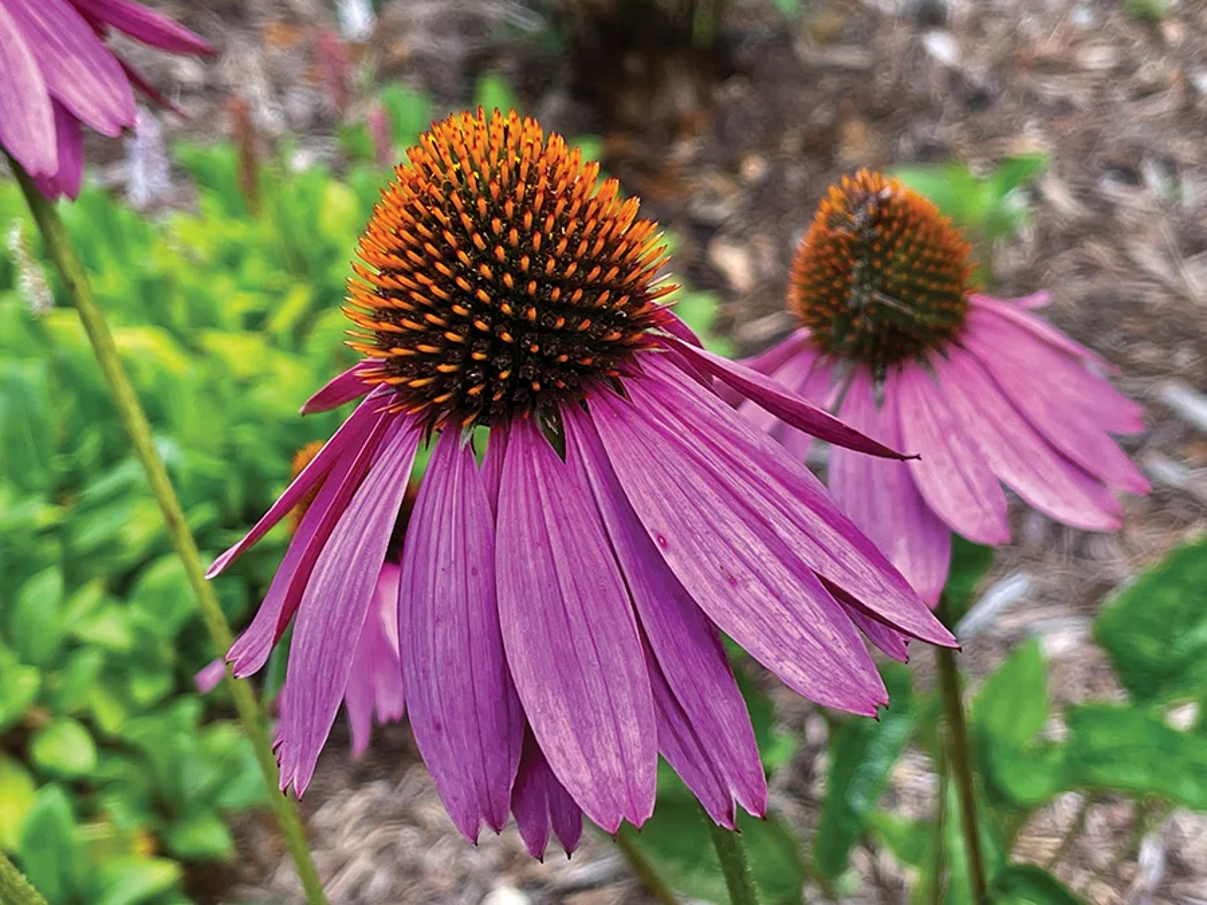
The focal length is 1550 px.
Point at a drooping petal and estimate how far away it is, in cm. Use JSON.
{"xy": [573, 637], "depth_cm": 15.6}
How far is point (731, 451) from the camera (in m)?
0.166
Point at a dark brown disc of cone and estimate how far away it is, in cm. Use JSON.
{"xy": [500, 274], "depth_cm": 18.0}
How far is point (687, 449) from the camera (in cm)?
16.6
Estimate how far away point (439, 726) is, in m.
0.156
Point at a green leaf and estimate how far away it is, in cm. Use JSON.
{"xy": [860, 772], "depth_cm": 24.6}
